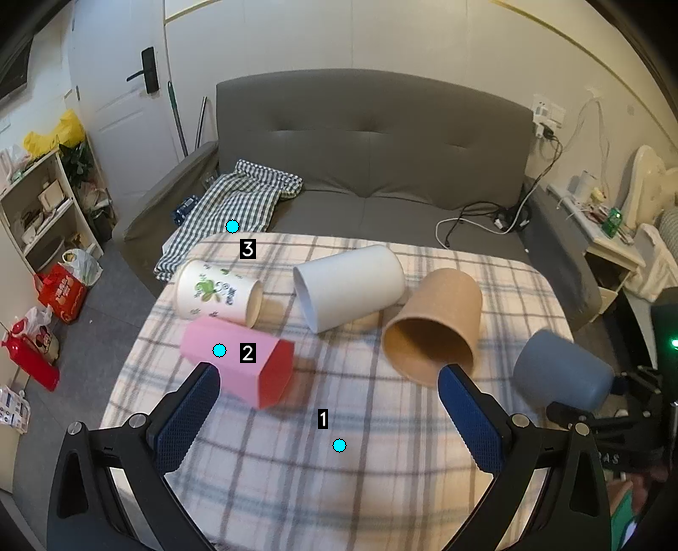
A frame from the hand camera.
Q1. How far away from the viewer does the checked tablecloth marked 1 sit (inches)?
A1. 7.6 in or so.

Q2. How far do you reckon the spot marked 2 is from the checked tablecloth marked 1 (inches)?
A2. Around 5.1 in.

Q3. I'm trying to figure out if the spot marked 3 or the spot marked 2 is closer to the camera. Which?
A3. That's the spot marked 2.

